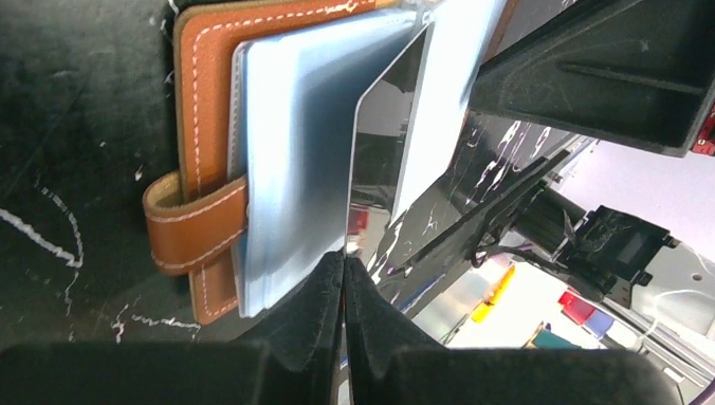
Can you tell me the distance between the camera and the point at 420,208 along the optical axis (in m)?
0.280

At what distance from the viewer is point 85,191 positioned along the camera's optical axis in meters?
0.097

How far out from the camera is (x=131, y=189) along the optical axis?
107 millimetres

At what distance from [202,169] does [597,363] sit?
9.7 cm

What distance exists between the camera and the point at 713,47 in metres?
0.157

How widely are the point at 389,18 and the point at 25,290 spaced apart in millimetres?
114

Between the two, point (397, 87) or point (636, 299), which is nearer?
point (397, 87)

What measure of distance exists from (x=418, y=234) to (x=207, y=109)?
224mm

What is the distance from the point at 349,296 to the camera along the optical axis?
4.14 inches

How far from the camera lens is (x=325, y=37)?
0.370 ft

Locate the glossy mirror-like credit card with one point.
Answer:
[385,151]

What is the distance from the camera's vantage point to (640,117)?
178 millimetres

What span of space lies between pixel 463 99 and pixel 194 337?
0.148m

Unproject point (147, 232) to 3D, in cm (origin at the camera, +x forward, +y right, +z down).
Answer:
(11.9, -5.5, 0.8)

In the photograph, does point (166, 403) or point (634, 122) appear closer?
point (166, 403)

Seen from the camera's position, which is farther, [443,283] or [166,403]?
[443,283]

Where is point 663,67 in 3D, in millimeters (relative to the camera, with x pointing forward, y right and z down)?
(167, 111, -49)

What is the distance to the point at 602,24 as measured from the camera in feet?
0.559
